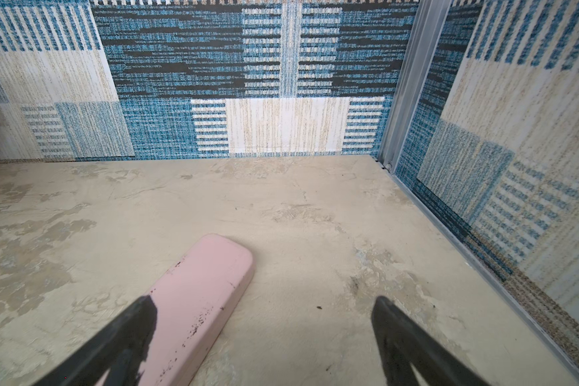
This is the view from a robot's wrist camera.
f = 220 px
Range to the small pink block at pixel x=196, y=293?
About 20.1 cm from the camera.

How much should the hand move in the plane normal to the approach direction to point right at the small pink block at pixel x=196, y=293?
The alignment correction needed for the small pink block at pixel x=196, y=293 in the end effector's frame is 6.0 cm left and 8.3 cm down.

